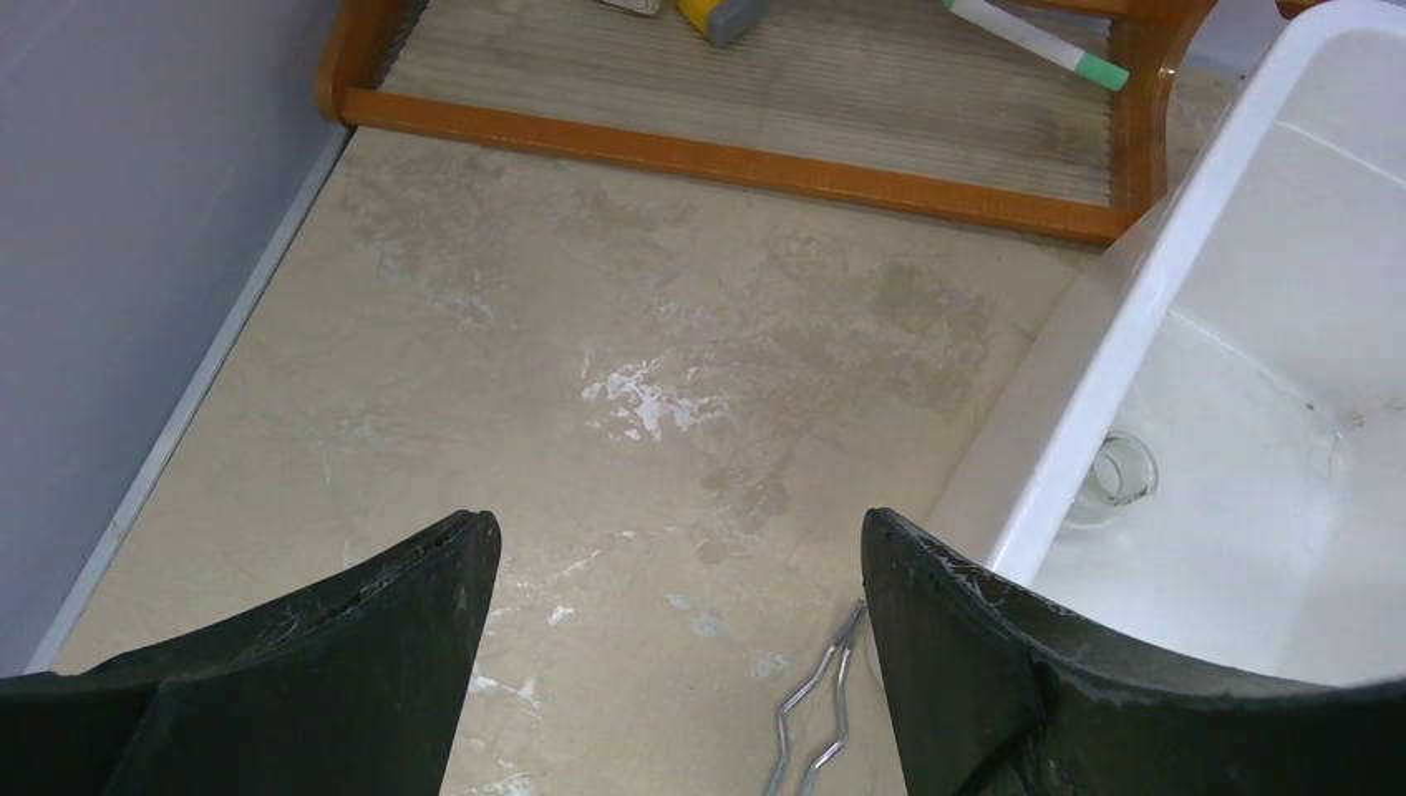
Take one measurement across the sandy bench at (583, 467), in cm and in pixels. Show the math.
Physical span ≈ 35.6 cm
Opposite edges: (268, 289), (841, 613)
Span in the image = √((841 − 268)² + (613 − 289)²) = 658 px
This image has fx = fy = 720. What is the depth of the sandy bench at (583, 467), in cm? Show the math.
Depth = focal length × physical span / span in the image = 720 × 35.6 / 658 = 39.0 cm
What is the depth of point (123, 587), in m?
0.34
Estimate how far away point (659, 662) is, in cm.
35.2
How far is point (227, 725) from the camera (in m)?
0.07
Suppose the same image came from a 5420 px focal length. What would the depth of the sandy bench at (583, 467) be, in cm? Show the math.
Depth = focal length × physical span / span in the image = 5420 × 35.6 / 658 = 293.2 cm
